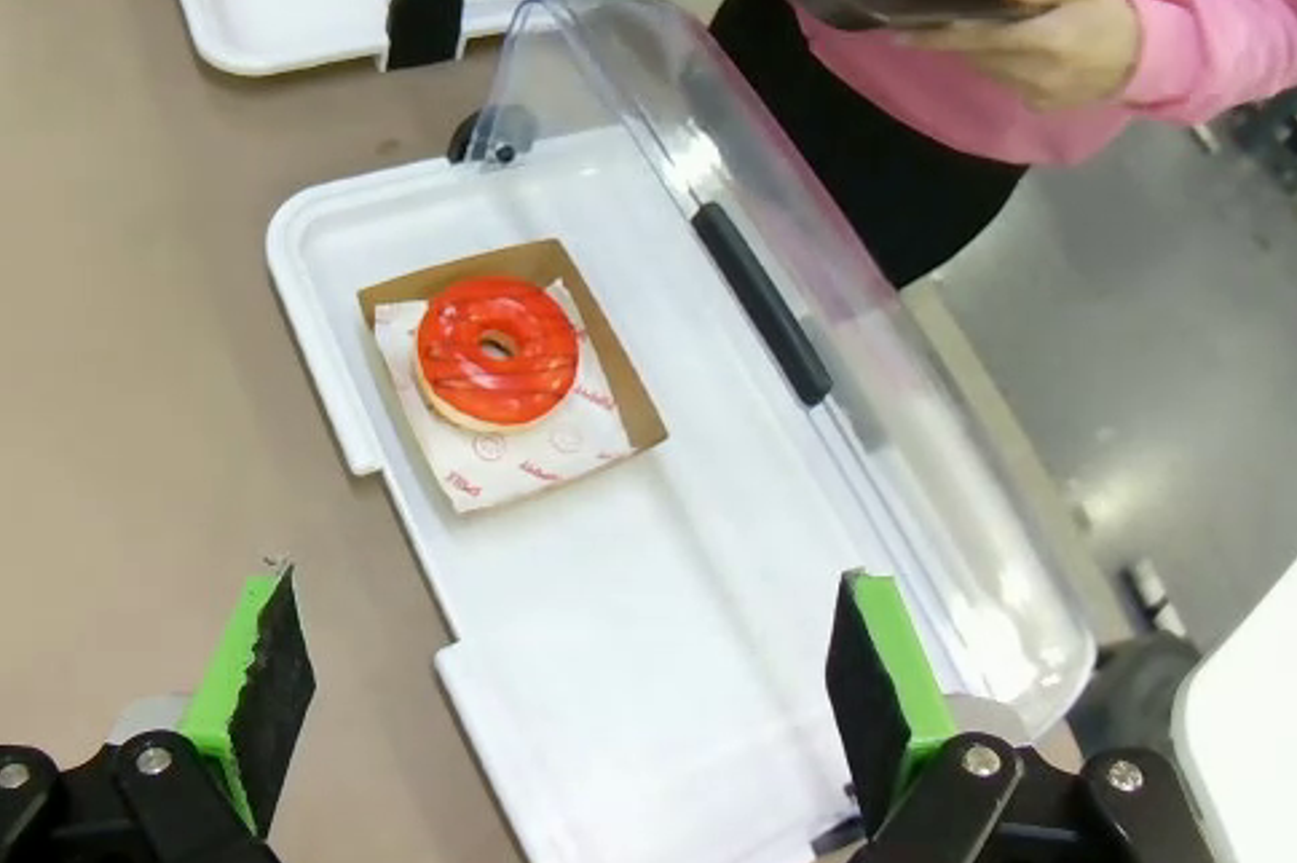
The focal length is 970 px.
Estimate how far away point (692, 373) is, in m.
0.583
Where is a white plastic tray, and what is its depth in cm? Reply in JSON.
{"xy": [639, 615], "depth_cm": 49.4}
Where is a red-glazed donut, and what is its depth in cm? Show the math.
Position in the image: (497, 347)
Opposite edges: (416, 353), (577, 353)
Size in pixels = 577 − 416 = 161 px
Physical size ≈ 8.8 cm
Depth = focal length × physical size ÷ size in pixels = 970 × 8.8 ÷ 161 = 53.0 cm
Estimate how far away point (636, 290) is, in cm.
60.3
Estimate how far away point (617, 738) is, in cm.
45.6
